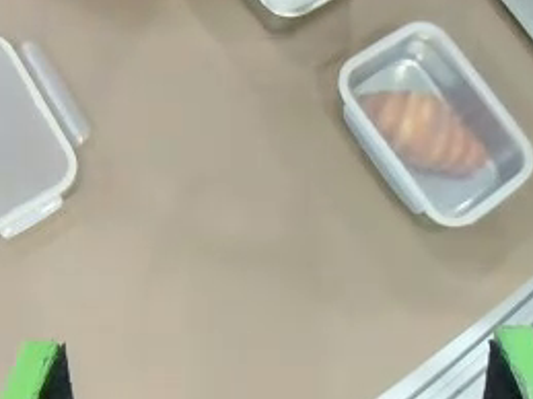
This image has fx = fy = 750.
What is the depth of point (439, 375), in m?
0.809
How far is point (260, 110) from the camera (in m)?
0.733
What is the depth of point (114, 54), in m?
0.729
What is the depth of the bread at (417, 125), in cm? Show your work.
Real size ≈ 12.0 cm
Edges: (385, 93), (468, 176)
Apparent size = √((468 - 385)² + (176 - 93)²) = 117 px
Depth = focal length · real size / apparent size = 750 · 12.0 / 117 = 76.9 cm
